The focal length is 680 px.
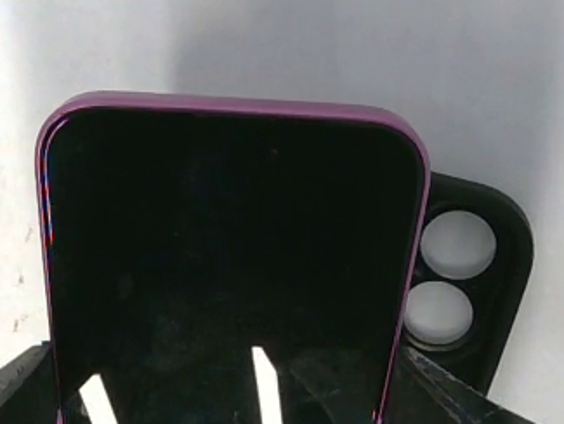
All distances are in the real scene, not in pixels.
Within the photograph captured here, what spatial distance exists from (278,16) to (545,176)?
0.069m

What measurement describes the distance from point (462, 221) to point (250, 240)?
54mm

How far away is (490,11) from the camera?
5.83 inches

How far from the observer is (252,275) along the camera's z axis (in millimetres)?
131

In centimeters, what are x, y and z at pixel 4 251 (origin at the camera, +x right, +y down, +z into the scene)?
(-8.4, 1.2, 19.9)

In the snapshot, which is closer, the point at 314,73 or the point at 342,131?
the point at 342,131

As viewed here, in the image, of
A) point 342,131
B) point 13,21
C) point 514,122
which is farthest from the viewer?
point 13,21

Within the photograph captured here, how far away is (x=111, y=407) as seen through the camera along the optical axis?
140 millimetres

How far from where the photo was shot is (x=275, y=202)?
12.5 cm

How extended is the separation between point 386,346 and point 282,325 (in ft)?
0.070

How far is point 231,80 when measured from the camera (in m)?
0.167

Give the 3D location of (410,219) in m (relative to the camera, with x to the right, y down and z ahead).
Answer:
(0.023, 0.002, 0.127)

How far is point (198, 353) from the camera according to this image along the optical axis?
13.7 cm

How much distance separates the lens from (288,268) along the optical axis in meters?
0.130

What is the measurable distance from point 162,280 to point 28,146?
8.1 cm

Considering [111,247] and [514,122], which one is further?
[514,122]

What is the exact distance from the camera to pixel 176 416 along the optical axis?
142mm

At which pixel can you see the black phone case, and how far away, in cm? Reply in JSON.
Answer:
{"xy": [469, 299], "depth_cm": 15.5}
